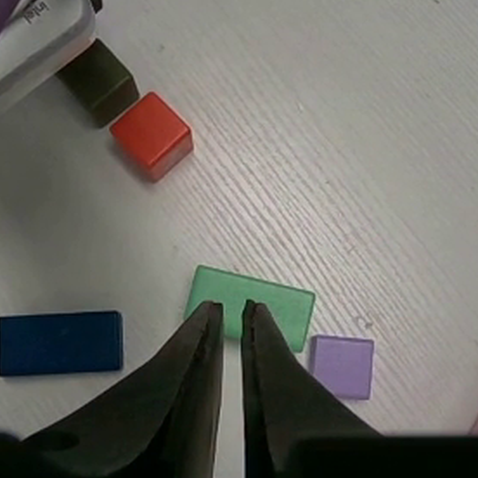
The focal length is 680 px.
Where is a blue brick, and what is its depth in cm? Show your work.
Position in the image: (82, 342)
Edge pixels: (58, 313), (61, 372)
Size in pixels = √((61 − 58)² + (372 − 313)²) = 59 px
True size ≈ 2.9 cm
Distance = focal length × true size ÷ size in pixels = 680 × 2.9 ÷ 59 = 33.4 cm
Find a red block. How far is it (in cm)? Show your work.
Position in the image: (151, 130)
Edge pixels: (129, 109), (177, 162)
Size in pixels = √((177 − 129)² + (162 − 109)²) = 72 px
True size ≈ 3.5 cm
Distance = focal length × true size ÷ size in pixels = 680 × 3.5 ÷ 72 = 33.1 cm
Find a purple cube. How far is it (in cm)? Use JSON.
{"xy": [340, 362], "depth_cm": 34.0}
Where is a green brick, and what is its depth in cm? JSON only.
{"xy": [290, 303], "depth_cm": 32.6}
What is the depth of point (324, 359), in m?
0.34
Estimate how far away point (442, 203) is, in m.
0.37
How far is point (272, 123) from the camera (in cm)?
37.1
